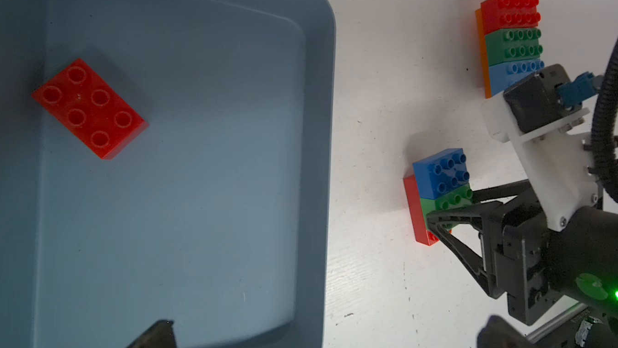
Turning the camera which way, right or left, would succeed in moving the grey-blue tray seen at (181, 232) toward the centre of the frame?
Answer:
left
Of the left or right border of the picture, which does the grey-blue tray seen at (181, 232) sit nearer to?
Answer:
left
